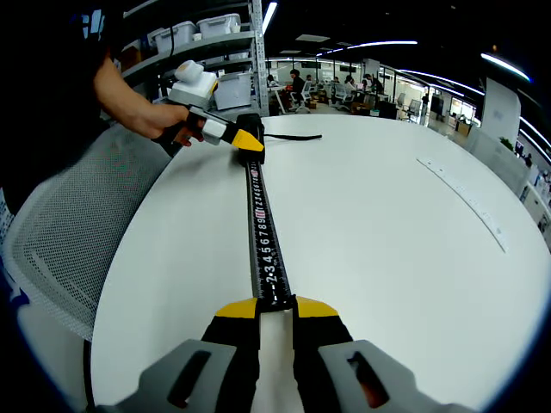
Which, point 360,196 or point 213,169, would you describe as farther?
point 213,169

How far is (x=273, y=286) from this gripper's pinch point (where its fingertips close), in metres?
0.011

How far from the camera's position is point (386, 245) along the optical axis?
16.3cm

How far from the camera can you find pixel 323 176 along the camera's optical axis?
10.53 inches

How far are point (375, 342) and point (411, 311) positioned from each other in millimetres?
44

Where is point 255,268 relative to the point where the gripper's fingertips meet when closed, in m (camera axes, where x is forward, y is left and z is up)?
(0.021, 0.024, 0.016)

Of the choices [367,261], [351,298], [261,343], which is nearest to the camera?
[261,343]

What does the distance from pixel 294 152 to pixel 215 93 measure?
1074mm

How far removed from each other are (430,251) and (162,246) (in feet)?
1.006

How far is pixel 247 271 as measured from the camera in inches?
6.07

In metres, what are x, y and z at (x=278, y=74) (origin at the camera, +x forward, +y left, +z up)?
(4.662, 0.003, 4.492)

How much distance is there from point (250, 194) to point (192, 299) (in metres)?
0.142

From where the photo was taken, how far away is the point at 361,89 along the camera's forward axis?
3762mm

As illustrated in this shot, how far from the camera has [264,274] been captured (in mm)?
138

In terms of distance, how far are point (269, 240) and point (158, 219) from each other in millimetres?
166

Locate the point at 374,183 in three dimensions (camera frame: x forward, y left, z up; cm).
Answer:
(24.9, -14.8, 4.5)

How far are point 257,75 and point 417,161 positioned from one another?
991mm

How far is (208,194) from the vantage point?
24.9cm

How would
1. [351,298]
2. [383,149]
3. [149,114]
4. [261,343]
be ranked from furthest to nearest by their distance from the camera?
[383,149]
[149,114]
[351,298]
[261,343]

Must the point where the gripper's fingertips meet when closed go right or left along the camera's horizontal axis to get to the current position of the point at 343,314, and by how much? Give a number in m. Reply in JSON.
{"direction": "right", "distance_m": 0.046}

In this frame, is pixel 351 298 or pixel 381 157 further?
pixel 381 157

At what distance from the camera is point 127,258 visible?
16.2 cm

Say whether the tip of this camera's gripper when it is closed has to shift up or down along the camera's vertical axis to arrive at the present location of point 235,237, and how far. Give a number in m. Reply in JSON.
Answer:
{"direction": "up", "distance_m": 0.036}

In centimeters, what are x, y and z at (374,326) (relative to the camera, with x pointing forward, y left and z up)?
(10.6, -7.4, -8.8)

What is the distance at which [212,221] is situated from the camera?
0.206 metres

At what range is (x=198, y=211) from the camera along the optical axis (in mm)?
222

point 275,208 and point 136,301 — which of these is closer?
point 136,301
